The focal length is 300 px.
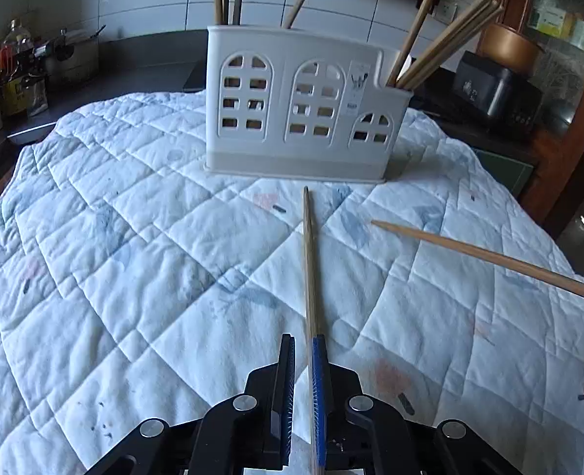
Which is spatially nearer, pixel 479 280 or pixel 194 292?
pixel 194 292

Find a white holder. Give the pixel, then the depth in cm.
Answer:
(301, 147), 27.7 cm

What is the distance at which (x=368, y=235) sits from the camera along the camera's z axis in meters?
0.247

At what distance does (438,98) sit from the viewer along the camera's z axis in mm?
938

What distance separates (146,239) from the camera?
8.36 inches

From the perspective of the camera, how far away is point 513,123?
0.741 metres

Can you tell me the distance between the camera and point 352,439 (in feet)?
0.215

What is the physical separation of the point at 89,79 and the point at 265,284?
3.213 ft

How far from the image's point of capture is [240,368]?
0.149m

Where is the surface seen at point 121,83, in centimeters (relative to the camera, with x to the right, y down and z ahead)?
(-47.5, -44.1, 66.3)

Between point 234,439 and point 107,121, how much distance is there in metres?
0.490

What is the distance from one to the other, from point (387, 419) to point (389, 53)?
26.8 cm

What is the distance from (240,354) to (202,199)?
14.8cm

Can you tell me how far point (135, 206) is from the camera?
23.9 cm

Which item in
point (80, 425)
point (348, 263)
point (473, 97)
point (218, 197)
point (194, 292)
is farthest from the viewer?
point (473, 97)

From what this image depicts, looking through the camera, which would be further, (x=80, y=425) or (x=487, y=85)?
(x=487, y=85)

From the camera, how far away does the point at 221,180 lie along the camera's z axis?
281 millimetres

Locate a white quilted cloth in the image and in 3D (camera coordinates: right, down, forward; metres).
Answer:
[105,269], at (-0.133, 0.020, 0.185)

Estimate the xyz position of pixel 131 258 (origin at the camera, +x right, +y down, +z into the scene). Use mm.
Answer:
(-116, 13, 196)
